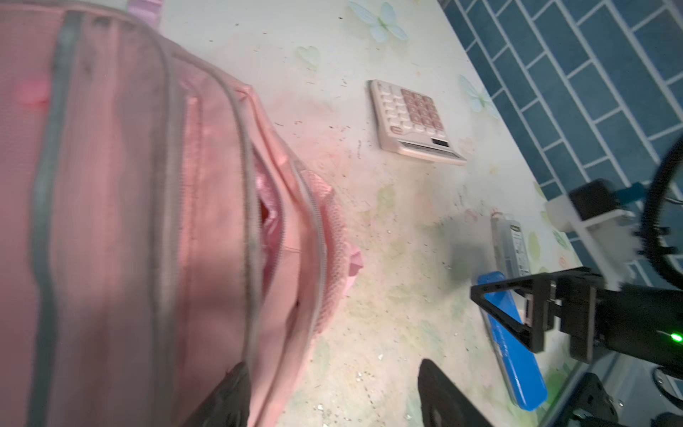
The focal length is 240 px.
> Along the approach axis, how far is the pink-and-white calculator at x=411, y=131 ahead of the jaws?
301 millimeters
> Should the TCP slide left or right to align with the pink-and-white calculator at x=411, y=131?
right
> Which one, up or down in the camera frame, makes the tool point straight at the pink-and-white calculator at x=411, y=131?
up
